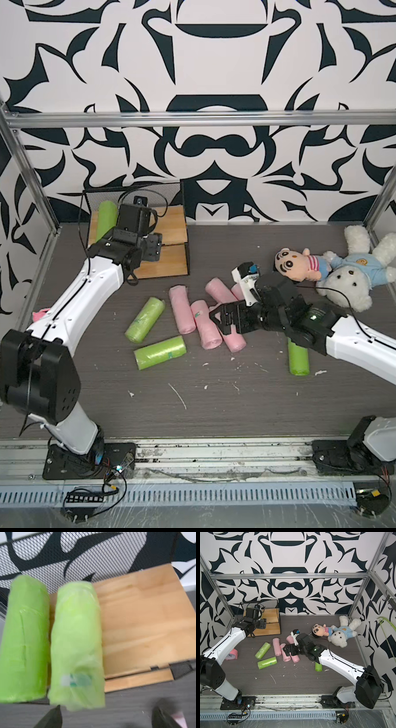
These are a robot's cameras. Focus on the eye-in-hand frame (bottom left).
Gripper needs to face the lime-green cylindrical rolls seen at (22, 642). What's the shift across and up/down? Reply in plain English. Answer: To line the gripper up with the lime-green cylindrical rolls seen at (22, 642), it should move 9.1 cm to the left and 2.1 cm up.
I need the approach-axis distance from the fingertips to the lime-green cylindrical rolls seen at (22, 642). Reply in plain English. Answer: The fingertips would come level with the lime-green cylindrical rolls seen at (22, 642) after a forward move of 6.8 cm.
